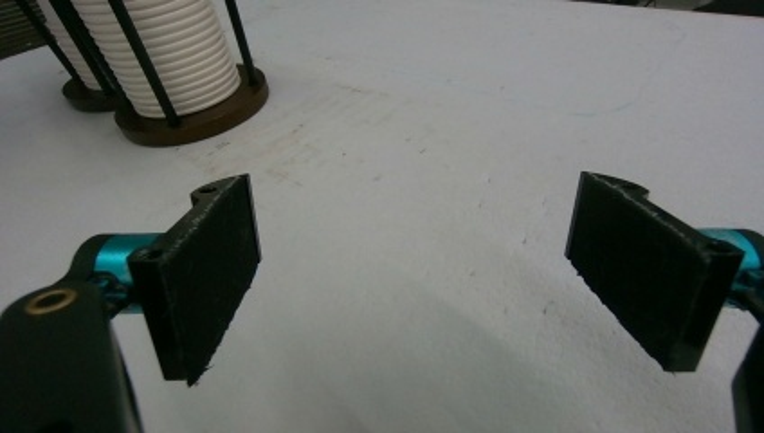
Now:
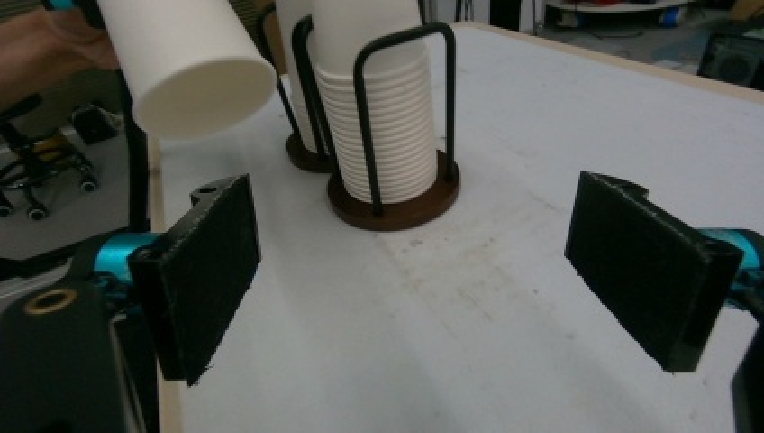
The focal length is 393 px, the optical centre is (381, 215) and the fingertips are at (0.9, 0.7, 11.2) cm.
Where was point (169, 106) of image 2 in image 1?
out of view
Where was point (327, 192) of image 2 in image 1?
[116, 124]
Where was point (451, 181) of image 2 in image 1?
[255, 84]
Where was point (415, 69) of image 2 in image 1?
out of view
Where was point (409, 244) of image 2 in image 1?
[215, 147]
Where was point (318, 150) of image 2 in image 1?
[102, 87]
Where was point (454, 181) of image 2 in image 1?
[259, 84]
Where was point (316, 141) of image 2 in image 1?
[98, 80]
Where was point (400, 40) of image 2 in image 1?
out of view
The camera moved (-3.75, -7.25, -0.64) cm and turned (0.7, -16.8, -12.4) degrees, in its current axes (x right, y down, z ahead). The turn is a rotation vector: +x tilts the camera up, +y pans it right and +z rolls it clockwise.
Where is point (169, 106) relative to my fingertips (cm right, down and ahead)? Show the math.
Same point in image 1: out of view, so can't triangulate
Depth by eye: about 18.2 cm
Right of the camera = (x - centre x) * depth / focal length = (169 - 381) * 18.2 / 393 = -9.8 cm
Down from the camera = (y - centre y) * depth / focal length = (106 - 215) * 18.2 / 393 = -5.0 cm
Offset = (right, down, depth) - fingertips = (-9.8, -5.0, 18.2) - (0.9, 0.7, 11.2) = (-10.7, -5.7, 7.0) cm
Would the fingertips close on that exact spot? no
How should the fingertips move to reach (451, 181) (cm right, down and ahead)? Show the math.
Same point in image 1: (255, 84)
Lens distortion: small
Without the rotation = (255, 84) rotated by (-0.7, 16.8, 12.4) degrees = (402, 83)
Disparity in y = 83 - 181 = -98 px
Pixels from centre = 83 - 215 = -132 px
Depth = (focal length * move down - pixels from centre * move ahead) / disparity = (393 * (-7.25) - (-132) * (-0.64)) / (-98) = (-2849.25 - 84.48) / (-98) = -2933.73 / (-98) = 29.9 cm
Right of the camera = (x - centre x) * depth / focal length = (451 - 381) * 29.9 / 393 = 5.3 cm
Down from the camera = (y - centre y) * depth / focal length = (181 - 215) * 29.9 / 393 = -2.6 cm
Offset = (right, down, depth) - fingertips = (5.3, -2.6, 29.9) - (0.9, 0.7, 11.2) = (4.4, -3.3, 18.7) cm
Would the fingertips close on that exact spot? no
